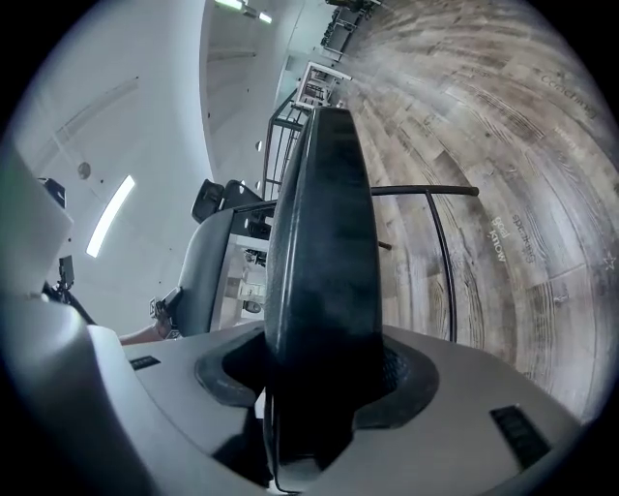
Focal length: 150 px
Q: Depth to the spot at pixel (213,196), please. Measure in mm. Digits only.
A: 867
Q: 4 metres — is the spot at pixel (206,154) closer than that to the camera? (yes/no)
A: yes
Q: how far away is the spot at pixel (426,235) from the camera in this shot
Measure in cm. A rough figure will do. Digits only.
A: 47
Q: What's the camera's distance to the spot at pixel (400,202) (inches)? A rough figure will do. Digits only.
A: 23
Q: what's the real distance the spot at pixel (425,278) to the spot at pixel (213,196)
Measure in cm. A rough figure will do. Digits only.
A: 126
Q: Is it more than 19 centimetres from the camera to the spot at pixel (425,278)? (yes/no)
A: yes
